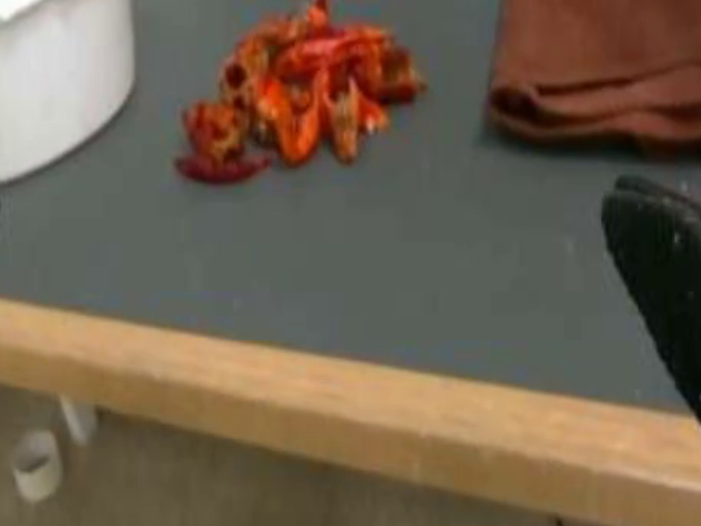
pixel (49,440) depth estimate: 1320 millimeters
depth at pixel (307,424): 313 millimeters
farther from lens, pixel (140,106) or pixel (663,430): Pixel (140,106)
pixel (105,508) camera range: 1270 millimeters
